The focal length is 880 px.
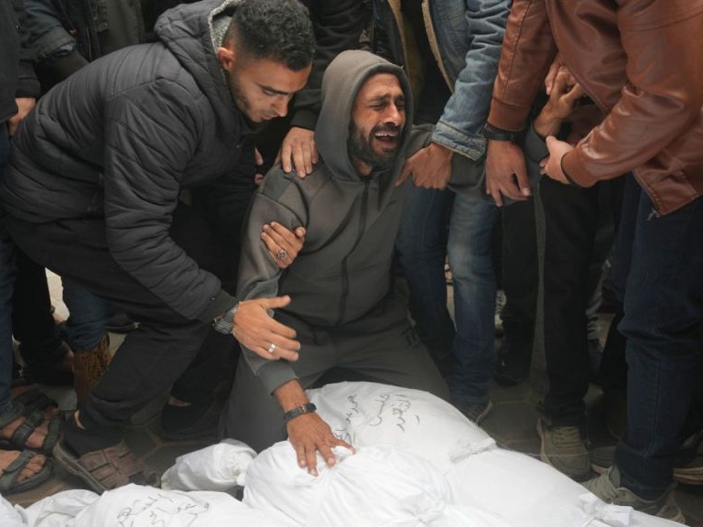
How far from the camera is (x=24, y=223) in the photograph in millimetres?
2770

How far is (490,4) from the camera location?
2514 millimetres

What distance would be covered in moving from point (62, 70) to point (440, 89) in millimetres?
1282

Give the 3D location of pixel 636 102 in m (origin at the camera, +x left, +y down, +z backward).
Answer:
(-0.63, -0.36, -1.93)

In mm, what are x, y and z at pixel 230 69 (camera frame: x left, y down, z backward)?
(342, -549, -2514)

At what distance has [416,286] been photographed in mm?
3211

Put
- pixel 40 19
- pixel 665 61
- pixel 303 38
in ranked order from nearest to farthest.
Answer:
1. pixel 665 61
2. pixel 303 38
3. pixel 40 19

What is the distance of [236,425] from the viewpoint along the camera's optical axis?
9.25 ft

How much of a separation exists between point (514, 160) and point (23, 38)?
158 cm

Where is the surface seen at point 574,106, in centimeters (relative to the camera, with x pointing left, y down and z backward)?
(-61, -43, -238)

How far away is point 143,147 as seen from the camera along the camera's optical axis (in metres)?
2.44

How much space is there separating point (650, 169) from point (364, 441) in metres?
1.06

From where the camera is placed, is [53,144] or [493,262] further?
[493,262]

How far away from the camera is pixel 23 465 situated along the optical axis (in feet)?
9.39

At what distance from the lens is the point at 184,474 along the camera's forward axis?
2561 millimetres

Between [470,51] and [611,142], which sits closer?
[611,142]

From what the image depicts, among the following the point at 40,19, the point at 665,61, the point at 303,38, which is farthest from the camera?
the point at 40,19

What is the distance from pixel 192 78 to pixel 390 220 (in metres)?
0.77

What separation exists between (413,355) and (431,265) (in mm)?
345

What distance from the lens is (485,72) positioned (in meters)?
2.54

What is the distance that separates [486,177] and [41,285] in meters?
1.67

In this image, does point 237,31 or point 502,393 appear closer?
point 237,31

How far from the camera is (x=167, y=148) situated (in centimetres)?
246
